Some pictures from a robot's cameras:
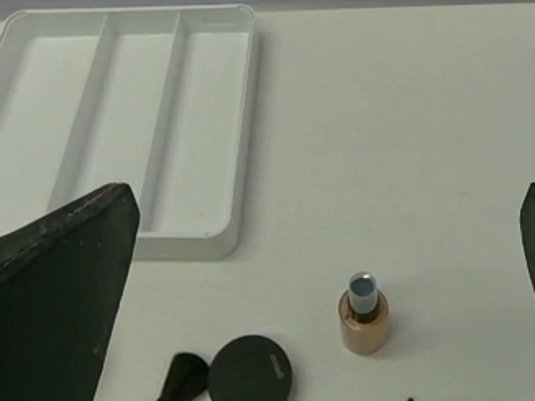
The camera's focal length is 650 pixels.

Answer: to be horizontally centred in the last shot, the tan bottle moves left.
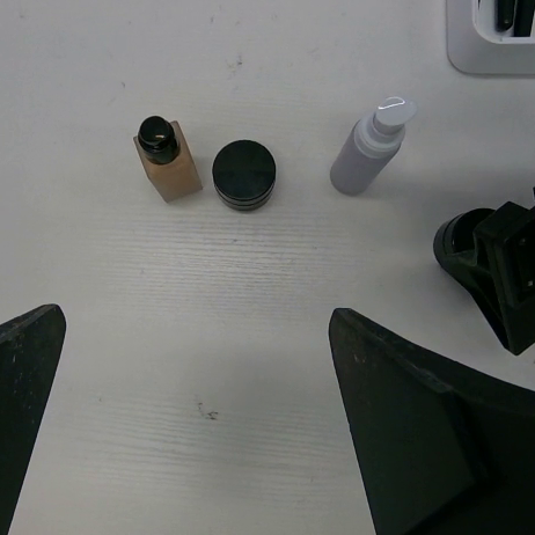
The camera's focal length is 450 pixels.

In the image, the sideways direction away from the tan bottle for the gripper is right.
